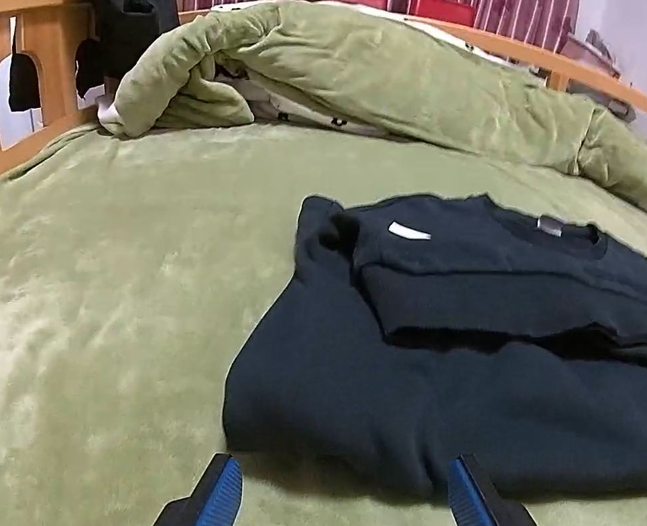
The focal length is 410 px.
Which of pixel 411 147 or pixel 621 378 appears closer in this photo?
pixel 621 378

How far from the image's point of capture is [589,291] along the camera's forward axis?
25.2cm

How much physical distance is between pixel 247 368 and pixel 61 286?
0.221 m

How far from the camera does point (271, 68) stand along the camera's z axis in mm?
683

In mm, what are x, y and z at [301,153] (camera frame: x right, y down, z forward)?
(-33, -164, 598)

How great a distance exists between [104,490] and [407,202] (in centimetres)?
38.3

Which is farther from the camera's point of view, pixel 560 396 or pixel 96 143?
pixel 96 143

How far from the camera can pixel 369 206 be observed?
16.98 inches

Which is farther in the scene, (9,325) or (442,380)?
(9,325)

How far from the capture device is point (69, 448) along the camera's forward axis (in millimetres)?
172

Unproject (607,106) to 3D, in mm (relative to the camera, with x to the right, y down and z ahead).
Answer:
(1540, -994, 1820)

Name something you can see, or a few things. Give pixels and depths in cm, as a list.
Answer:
- dark navy sweater (519, 374): 20.1 cm
- green bed cover (49, 327): 25.3 cm

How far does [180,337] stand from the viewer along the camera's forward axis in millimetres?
253

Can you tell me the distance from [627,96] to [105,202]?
1.404 metres

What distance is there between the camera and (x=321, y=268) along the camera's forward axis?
272 mm

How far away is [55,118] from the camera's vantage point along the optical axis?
675mm

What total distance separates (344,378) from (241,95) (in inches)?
26.56

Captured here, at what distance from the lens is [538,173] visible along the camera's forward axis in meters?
0.671
